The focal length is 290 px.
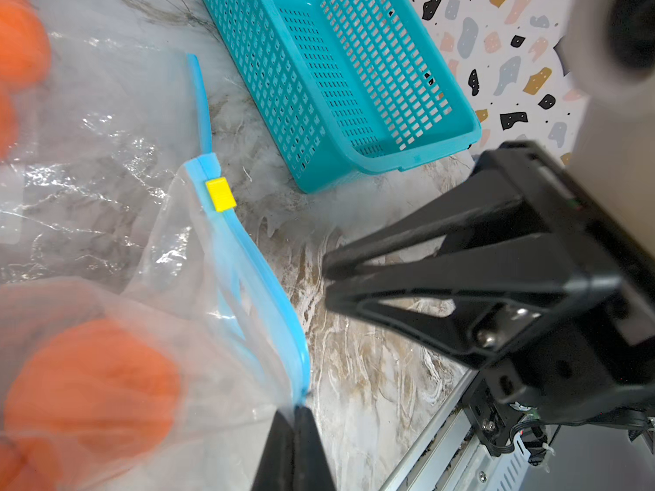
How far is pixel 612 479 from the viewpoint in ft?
1.610

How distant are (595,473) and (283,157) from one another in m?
0.621

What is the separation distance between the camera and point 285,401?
9.2 cm

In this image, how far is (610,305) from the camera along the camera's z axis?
10.2cm

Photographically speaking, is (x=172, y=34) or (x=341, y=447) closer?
(x=341, y=447)

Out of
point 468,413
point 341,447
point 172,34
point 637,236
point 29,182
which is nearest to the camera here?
point 637,236

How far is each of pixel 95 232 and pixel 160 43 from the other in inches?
8.07

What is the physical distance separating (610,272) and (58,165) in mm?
310

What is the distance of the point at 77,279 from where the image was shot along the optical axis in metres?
0.183

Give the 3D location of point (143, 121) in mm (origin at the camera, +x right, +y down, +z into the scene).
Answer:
(-166, -104, 250)

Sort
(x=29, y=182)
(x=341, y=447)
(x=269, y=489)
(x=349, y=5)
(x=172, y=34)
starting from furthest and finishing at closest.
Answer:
(x=349, y=5) > (x=172, y=34) > (x=341, y=447) > (x=29, y=182) > (x=269, y=489)

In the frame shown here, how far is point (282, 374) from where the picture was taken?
0.319 ft

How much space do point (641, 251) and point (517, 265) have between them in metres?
0.037

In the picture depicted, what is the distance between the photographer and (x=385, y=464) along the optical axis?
274 millimetres

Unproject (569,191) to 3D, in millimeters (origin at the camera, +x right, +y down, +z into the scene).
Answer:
(90, -19, 122)

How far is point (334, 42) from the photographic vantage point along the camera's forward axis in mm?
469

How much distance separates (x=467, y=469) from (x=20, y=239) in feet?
1.489

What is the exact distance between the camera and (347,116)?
428mm

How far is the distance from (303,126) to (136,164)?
14.8cm

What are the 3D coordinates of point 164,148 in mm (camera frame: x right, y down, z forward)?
(-148, -82, 253)

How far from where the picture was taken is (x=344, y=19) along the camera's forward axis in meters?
0.454

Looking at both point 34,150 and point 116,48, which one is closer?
point 34,150

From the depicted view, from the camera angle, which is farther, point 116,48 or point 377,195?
point 377,195
